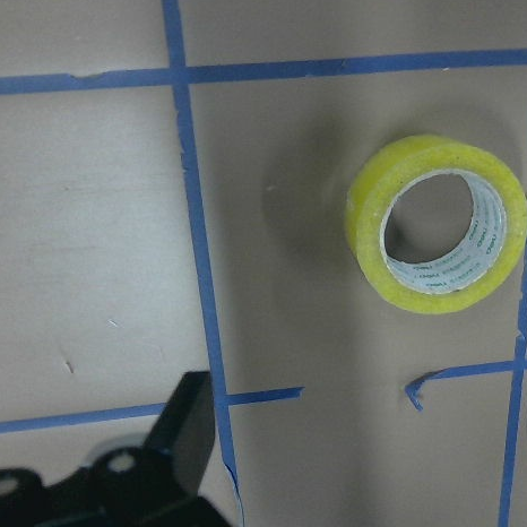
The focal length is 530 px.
[request] Ignore everything else; how wide is the roll, in m?
[reply] about 0.117 m
